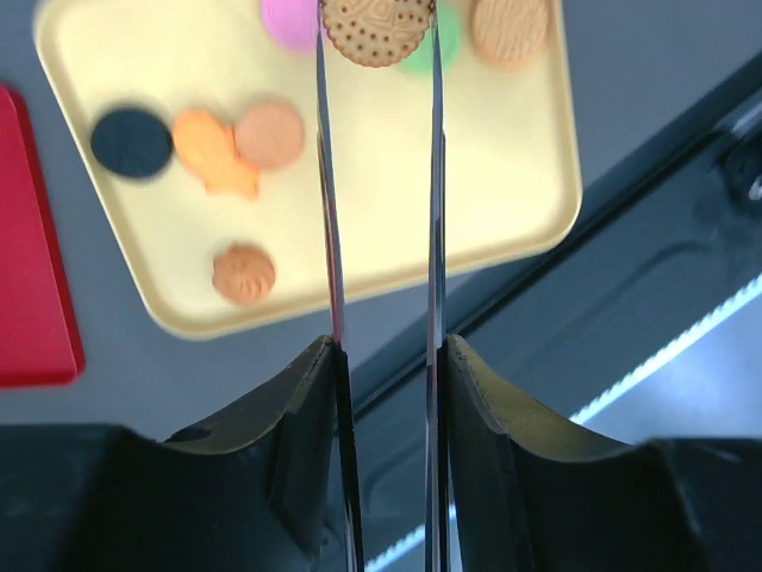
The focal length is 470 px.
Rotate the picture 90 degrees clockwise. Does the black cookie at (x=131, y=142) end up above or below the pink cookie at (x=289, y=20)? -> above
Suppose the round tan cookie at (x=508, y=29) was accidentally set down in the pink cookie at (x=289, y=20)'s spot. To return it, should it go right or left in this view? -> right
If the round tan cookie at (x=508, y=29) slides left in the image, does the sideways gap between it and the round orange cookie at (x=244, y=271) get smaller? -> yes
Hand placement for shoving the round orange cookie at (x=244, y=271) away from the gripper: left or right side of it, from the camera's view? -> right
